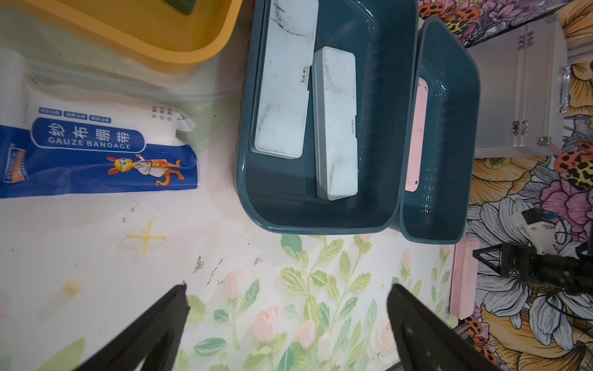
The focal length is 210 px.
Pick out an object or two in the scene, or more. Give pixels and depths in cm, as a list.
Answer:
- blue gauze bandage packet [96, 150]: 16.0 cm

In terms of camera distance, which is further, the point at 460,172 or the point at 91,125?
the point at 460,172

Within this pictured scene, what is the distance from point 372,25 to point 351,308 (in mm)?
453

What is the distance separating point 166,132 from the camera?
179 mm

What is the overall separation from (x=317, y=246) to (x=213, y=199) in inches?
6.63

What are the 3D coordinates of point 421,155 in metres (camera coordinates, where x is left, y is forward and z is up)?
(-0.293, 0.462, 0.050)

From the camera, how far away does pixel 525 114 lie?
0.440 metres

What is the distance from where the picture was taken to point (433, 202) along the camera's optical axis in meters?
0.476

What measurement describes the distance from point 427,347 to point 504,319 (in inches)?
31.72

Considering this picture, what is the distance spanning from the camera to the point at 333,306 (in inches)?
13.32

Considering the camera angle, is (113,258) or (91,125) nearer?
(91,125)

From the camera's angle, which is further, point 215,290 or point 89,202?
point 215,290

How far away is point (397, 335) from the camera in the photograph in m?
0.093

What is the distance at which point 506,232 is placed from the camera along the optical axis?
587 millimetres

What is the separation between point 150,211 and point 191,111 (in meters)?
0.103

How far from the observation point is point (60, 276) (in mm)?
173

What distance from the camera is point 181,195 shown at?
8.57 inches

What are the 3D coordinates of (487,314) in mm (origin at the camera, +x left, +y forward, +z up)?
(-582, 611, -372)
